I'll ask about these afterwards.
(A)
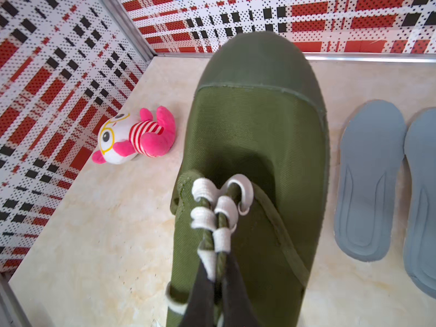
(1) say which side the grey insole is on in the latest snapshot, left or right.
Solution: Right.
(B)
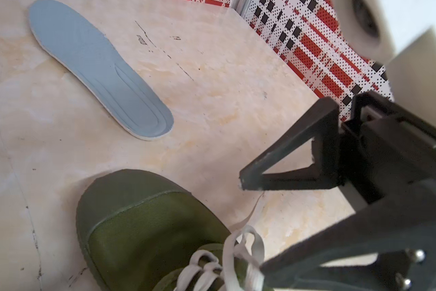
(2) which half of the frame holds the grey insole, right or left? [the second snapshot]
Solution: Left.
